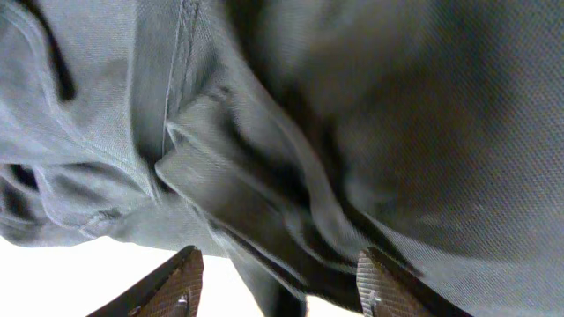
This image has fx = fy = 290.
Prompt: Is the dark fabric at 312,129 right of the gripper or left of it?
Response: Looks like right.

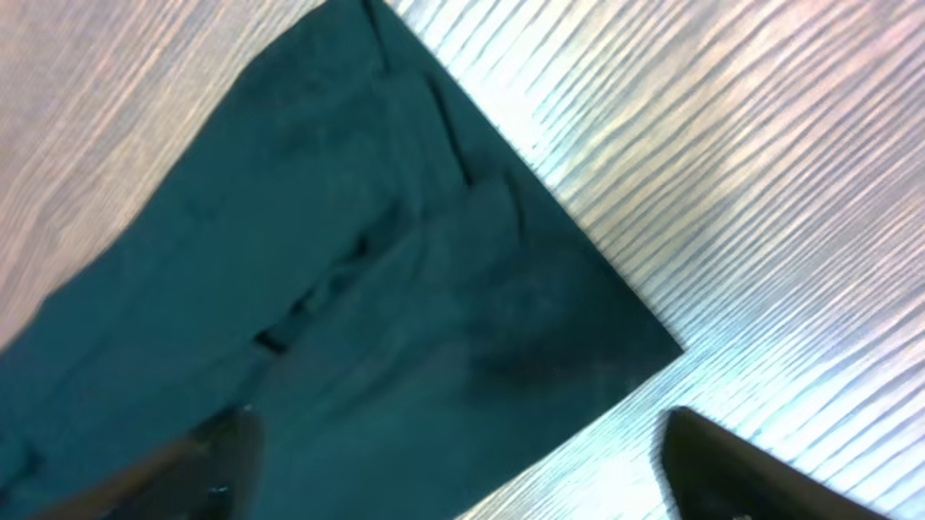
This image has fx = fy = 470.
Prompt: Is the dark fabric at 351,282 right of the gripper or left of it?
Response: Looks like left.

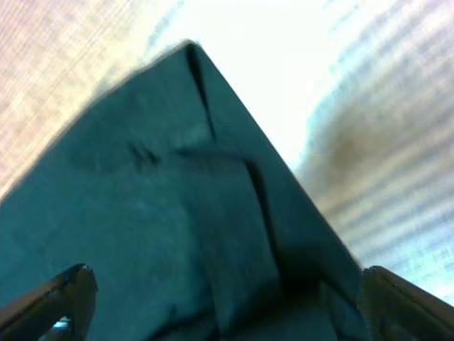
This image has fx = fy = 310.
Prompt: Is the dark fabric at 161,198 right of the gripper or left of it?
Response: Looks like left.

